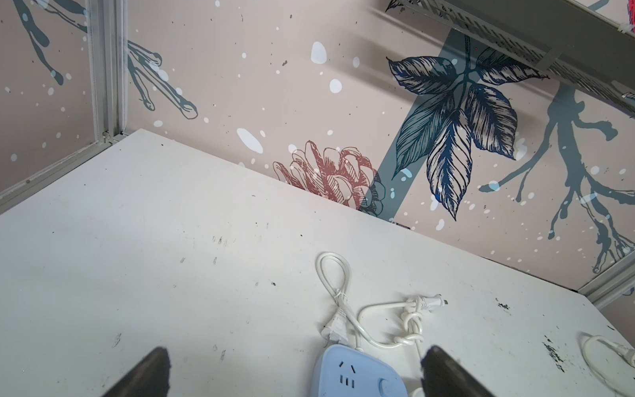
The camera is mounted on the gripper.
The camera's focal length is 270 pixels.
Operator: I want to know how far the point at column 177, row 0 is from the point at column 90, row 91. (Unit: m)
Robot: 0.218 metres
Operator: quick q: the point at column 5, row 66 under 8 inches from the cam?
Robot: no
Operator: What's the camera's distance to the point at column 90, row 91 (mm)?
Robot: I'd say 453 millimetres.
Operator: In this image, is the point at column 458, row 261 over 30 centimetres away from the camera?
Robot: yes
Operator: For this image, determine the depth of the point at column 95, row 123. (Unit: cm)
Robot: 48.3 centimetres or so.
